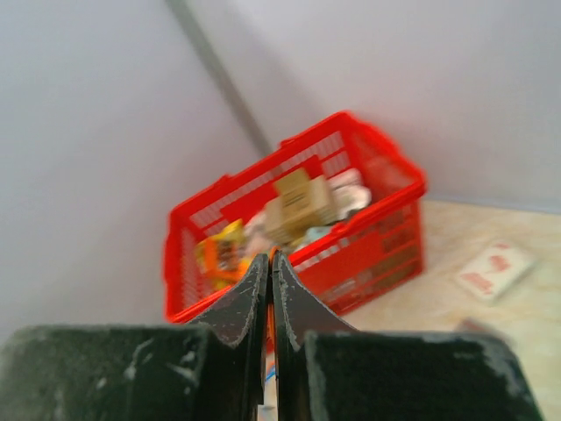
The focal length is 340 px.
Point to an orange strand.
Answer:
(271, 338)

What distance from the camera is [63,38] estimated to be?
62.8cm

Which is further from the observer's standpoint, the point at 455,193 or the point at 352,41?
the point at 455,193

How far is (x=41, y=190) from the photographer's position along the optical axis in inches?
25.16

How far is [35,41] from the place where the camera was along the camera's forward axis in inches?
23.63

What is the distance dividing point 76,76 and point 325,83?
1.617 feet

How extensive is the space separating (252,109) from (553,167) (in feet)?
2.238

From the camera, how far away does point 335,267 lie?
1.814 ft

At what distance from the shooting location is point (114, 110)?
0.710 metres

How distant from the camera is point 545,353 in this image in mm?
480

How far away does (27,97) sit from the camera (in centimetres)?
60.4

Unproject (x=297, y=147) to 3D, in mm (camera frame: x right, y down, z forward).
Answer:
(37, -141, 739)

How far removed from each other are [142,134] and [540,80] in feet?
2.410

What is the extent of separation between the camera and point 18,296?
63.8 centimetres

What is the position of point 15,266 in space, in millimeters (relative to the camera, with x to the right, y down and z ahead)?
(-490, 98, 628)

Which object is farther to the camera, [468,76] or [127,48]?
[127,48]

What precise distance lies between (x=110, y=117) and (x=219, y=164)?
11.54 inches

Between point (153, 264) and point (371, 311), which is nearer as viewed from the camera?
point (371, 311)
